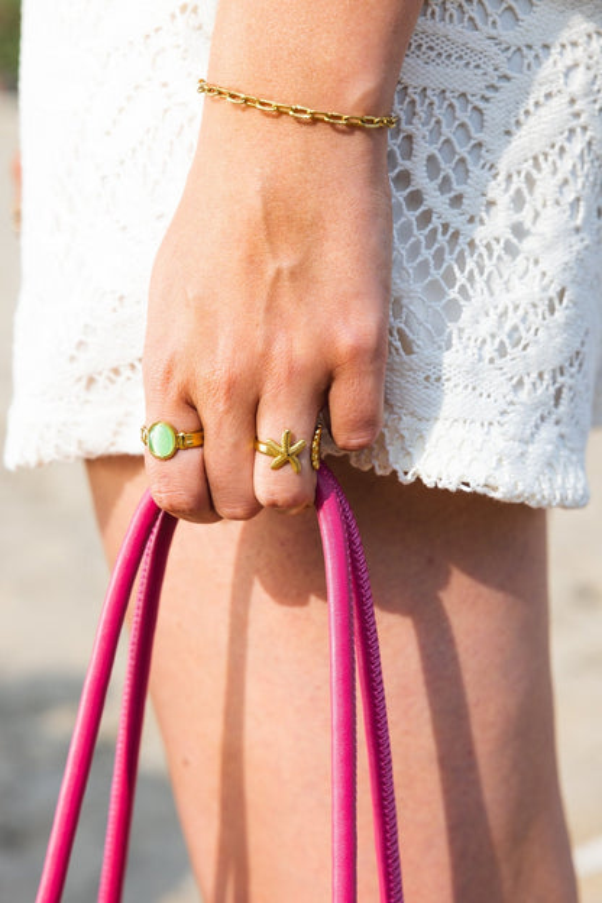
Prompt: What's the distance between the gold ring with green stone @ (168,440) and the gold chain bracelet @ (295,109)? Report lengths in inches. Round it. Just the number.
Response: 4

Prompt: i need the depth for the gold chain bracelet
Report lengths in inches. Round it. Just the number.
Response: 20

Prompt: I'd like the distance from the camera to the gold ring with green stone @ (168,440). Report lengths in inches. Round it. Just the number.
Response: 21

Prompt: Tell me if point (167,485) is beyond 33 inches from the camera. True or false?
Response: false

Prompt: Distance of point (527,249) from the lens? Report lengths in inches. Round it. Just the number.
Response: 23

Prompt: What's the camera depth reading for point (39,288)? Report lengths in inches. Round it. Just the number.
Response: 25

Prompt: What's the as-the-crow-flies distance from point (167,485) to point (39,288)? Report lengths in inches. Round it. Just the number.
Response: 5

